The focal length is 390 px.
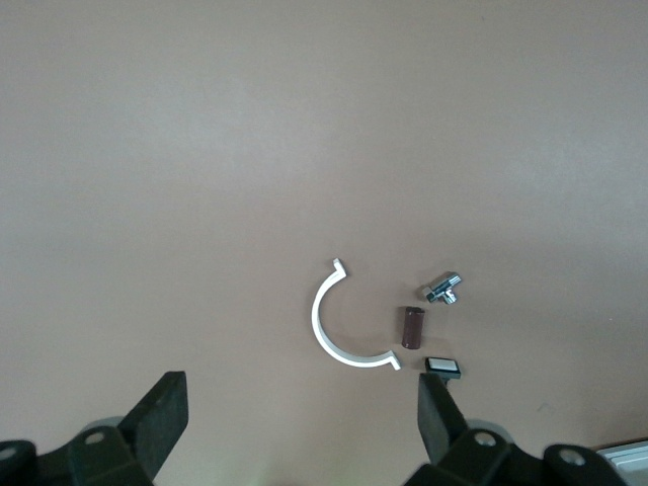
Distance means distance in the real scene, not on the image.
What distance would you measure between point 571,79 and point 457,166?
195mm

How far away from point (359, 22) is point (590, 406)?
69.2 cm

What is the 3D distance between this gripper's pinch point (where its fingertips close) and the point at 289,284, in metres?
0.470

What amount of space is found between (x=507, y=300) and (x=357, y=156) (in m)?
0.321

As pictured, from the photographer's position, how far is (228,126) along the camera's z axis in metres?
0.598

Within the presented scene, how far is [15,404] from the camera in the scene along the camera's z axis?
0.710 m

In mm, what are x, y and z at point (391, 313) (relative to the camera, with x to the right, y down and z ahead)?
(102, 105, 626)

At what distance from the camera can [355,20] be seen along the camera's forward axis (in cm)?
55.9

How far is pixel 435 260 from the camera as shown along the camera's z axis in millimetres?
606

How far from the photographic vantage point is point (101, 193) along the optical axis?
0.632 meters

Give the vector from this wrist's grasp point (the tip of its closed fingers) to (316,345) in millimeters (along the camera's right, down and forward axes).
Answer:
(-7, 100, 481)

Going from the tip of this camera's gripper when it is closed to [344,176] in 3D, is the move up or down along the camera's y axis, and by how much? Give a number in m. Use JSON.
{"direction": "up", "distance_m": 0.169}

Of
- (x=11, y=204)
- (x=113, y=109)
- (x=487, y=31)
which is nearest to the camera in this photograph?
(x=487, y=31)

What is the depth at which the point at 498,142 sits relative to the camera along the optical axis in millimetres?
570

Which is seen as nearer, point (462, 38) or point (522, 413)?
point (462, 38)

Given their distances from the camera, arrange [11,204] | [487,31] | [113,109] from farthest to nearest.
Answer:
[11,204] > [113,109] > [487,31]

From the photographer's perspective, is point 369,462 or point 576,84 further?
point 369,462

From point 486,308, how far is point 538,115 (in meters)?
0.294

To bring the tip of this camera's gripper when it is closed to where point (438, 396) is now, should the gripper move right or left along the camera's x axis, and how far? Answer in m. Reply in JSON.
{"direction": "right", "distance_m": 0.048}

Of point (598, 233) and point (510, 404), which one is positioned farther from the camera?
point (510, 404)

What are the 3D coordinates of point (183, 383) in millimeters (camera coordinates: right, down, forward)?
(-60, 56, 162)

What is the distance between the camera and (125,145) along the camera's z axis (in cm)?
61.6

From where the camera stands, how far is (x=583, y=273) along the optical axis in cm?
59.1

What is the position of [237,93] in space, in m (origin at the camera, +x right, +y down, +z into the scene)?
(-0.135, -0.231, 0.589)

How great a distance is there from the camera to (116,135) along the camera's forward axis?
61.4cm

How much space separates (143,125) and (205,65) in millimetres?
134

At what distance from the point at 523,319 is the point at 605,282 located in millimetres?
131
